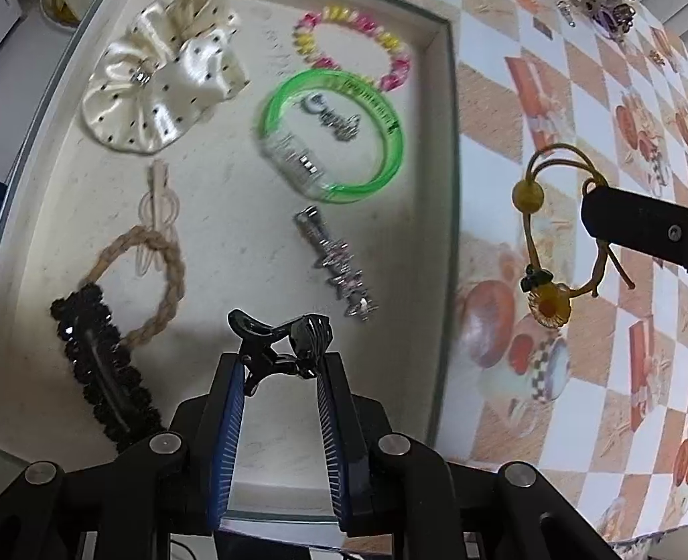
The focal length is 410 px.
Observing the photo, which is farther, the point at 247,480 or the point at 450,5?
the point at 450,5

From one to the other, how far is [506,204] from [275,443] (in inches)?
8.12

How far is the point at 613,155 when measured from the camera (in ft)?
1.06

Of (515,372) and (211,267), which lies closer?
(211,267)

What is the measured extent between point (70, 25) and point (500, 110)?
0.96 metres

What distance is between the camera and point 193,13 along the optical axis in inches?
6.46

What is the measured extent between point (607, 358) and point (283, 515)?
0.27 meters

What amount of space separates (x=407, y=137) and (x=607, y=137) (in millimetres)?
243

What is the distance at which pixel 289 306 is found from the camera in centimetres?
19.9

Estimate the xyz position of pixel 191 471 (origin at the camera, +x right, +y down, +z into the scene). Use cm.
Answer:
(-2.9, 3.9, 7.2)

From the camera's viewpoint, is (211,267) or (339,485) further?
(211,267)

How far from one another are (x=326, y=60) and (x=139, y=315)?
0.578ft

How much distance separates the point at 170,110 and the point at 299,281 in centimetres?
10.5

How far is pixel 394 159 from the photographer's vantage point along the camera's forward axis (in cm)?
21.8

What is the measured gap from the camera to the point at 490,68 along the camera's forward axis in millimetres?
284

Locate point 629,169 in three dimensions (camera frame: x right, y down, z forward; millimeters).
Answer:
(290, -102, 330)

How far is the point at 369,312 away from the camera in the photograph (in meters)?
0.21

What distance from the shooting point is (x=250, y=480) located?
183 millimetres

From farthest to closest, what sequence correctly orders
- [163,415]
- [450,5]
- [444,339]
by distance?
[450,5], [444,339], [163,415]

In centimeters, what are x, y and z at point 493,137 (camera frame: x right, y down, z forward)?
(10.9, -9.9, 26.9)

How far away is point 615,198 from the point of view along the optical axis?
0.12 metres

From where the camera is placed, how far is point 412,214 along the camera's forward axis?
231 millimetres

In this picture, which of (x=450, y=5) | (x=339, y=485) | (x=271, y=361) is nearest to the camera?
(x=339, y=485)
